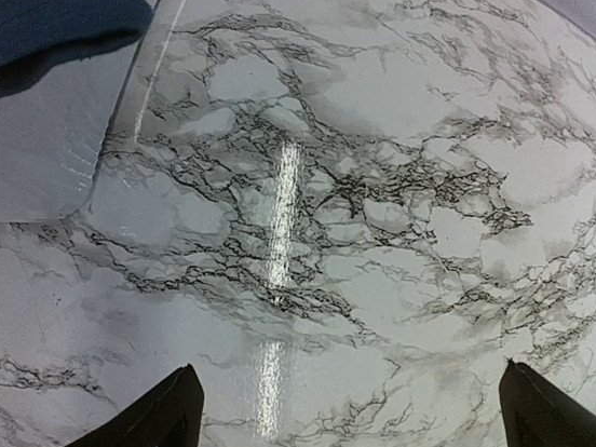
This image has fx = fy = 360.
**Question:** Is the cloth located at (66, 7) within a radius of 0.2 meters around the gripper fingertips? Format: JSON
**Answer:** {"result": true}

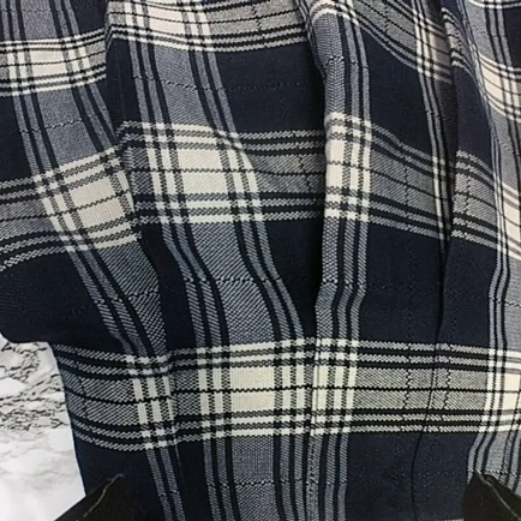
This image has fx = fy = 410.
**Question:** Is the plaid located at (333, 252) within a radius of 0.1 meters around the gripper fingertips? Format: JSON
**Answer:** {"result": true}

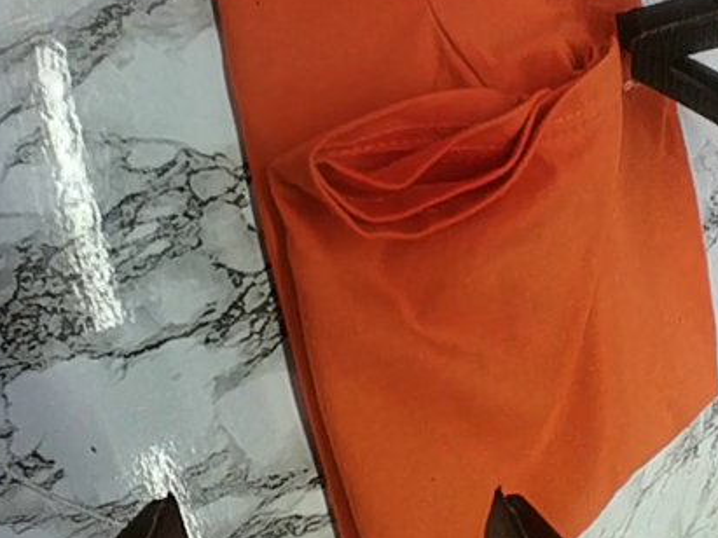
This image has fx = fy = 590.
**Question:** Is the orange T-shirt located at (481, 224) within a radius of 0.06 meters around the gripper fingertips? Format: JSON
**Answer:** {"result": false}

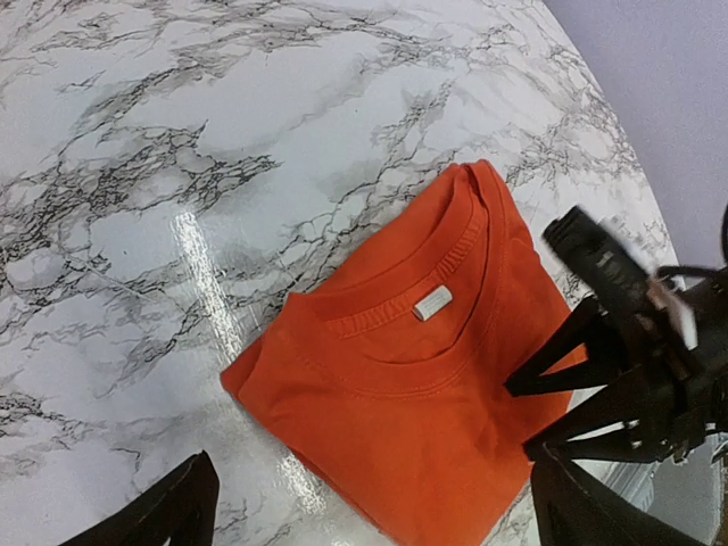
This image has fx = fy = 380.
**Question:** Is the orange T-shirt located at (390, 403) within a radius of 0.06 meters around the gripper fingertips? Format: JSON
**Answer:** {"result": false}

